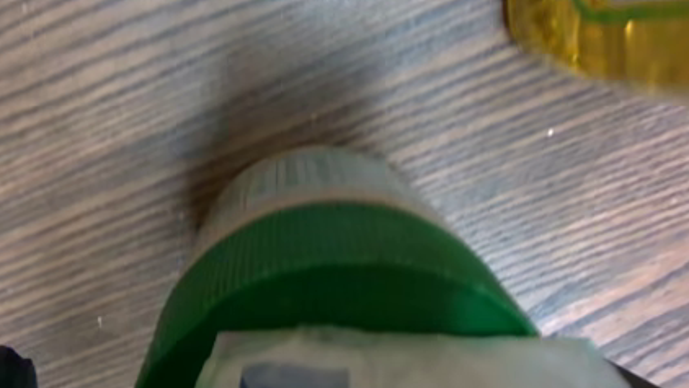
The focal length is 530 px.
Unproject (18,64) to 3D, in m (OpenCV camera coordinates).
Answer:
(-0.088, -0.035, 0.134)

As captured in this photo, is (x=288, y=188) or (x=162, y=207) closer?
(x=288, y=188)

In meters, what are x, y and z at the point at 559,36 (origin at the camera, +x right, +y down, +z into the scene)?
(0.048, -0.036, 0.127)

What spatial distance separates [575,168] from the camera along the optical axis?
159 mm

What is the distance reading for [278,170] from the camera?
12.9 cm

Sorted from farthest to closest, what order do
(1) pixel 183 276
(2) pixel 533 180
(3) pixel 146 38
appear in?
1. (2) pixel 533 180
2. (3) pixel 146 38
3. (1) pixel 183 276

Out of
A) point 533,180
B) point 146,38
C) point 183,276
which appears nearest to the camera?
point 183,276

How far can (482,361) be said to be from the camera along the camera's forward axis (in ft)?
0.216

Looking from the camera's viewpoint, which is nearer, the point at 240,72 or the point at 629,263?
the point at 240,72

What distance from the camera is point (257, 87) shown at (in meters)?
0.143

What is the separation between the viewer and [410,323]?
7.2cm

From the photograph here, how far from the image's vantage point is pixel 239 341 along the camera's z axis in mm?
67

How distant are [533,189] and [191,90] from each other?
0.330 feet

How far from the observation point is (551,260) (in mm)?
165

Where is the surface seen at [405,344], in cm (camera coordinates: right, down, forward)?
(0.7, 1.9, 6.8)

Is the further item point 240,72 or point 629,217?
point 629,217

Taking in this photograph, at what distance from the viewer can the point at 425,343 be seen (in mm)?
69

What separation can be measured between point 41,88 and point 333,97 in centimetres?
8.0

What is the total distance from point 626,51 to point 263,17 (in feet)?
0.274

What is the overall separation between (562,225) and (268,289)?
11.8 cm

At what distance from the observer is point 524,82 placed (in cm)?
15.1

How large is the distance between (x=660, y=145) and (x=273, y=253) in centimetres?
13.1
